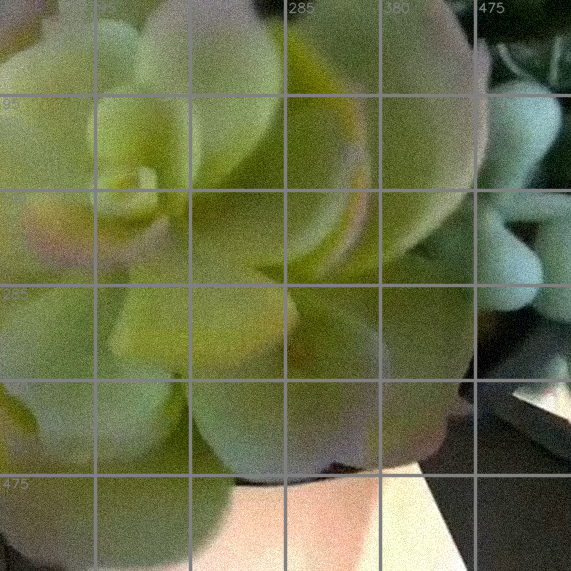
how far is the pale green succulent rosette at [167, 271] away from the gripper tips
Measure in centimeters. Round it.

5 cm.

